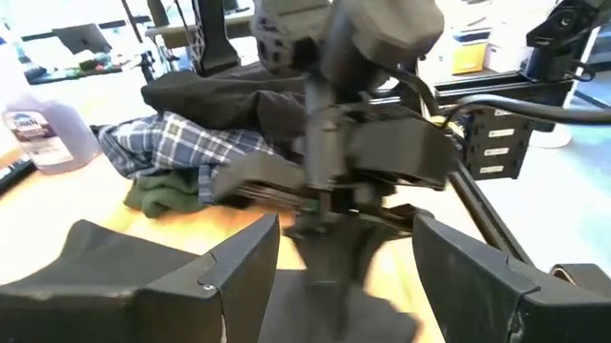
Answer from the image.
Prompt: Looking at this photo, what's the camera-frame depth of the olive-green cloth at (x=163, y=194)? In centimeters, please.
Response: 40.7

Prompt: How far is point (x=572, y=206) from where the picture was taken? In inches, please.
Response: 57.0

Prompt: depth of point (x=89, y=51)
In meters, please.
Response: 2.017

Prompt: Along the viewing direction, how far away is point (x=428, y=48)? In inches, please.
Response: 7.2

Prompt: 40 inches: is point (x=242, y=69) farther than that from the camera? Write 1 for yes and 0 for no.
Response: 0

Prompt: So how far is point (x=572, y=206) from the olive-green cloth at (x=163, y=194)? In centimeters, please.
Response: 178.2

